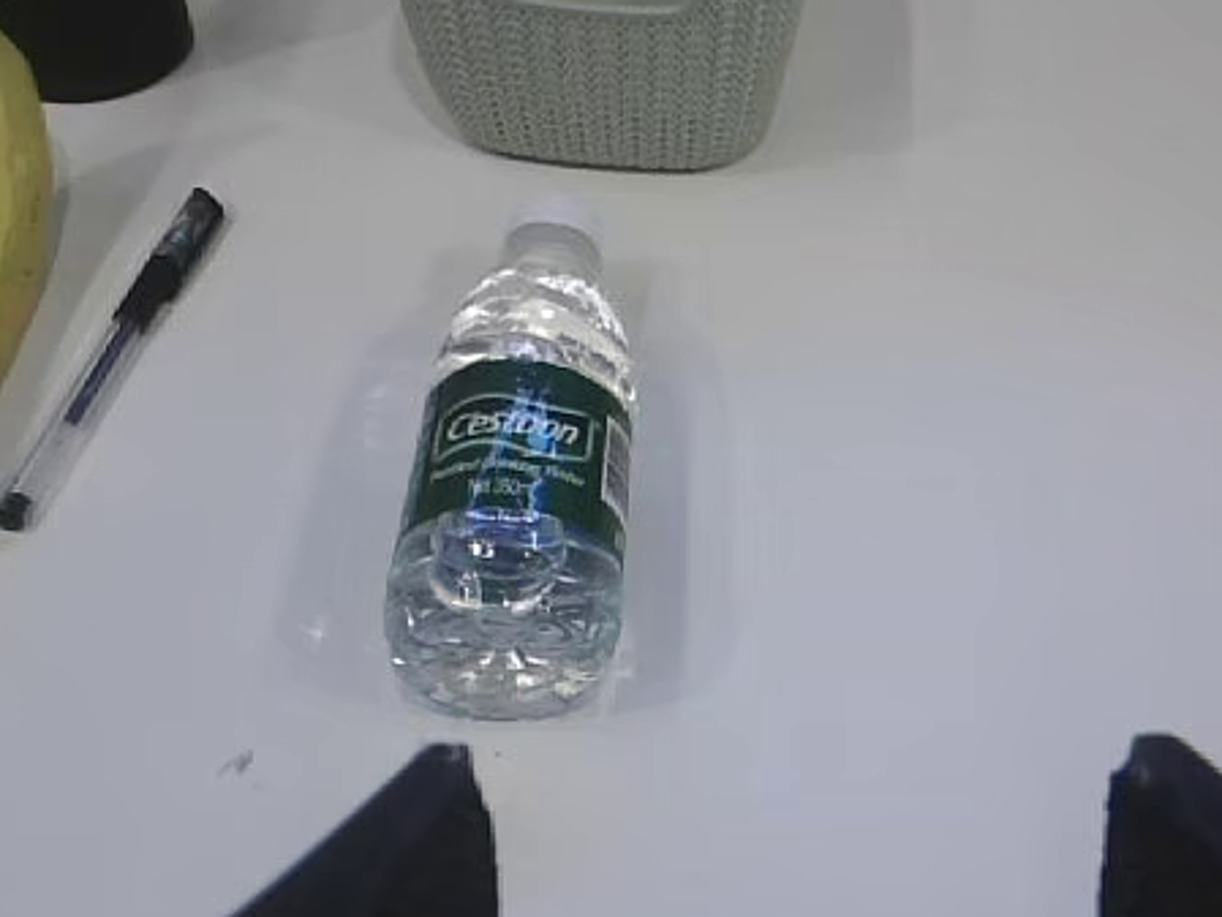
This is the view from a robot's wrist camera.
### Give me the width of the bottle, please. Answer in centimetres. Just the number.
5.7

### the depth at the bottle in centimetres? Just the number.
33.9

